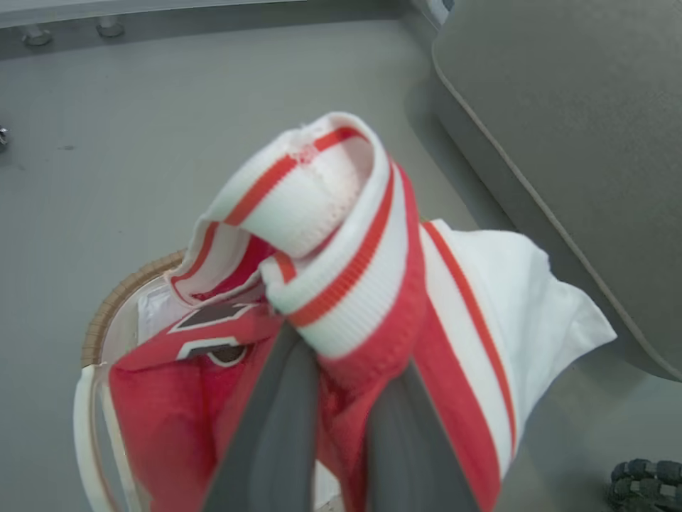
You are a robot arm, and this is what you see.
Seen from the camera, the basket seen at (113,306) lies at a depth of 23 cm.
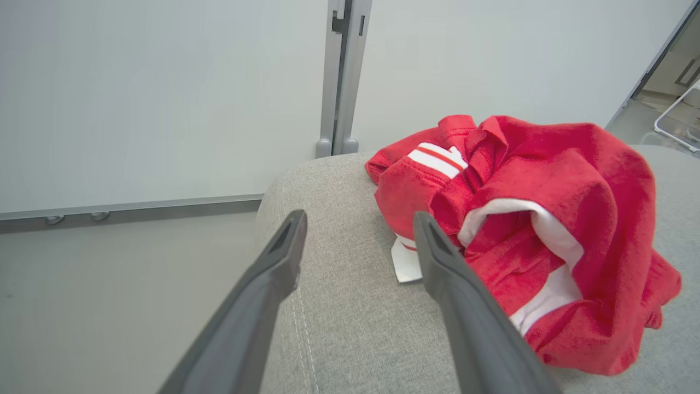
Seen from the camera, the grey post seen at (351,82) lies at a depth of 58 cm.
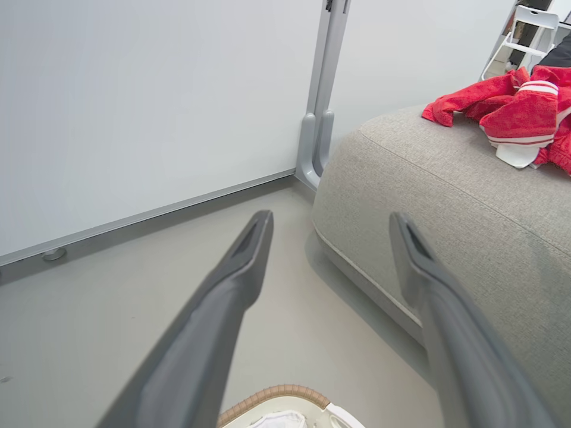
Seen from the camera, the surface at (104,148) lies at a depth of 49 cm.
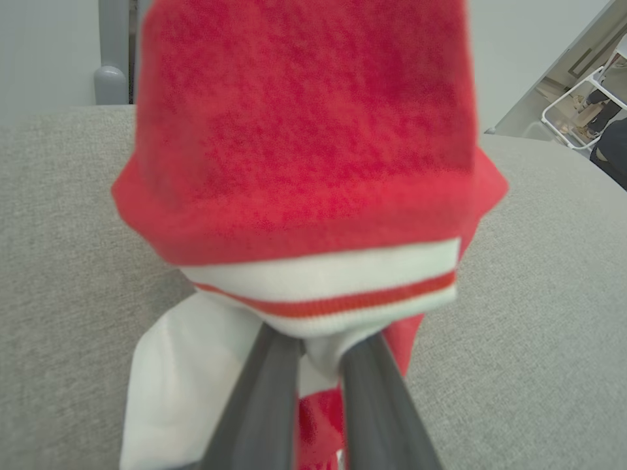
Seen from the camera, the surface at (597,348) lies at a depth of 24 cm.
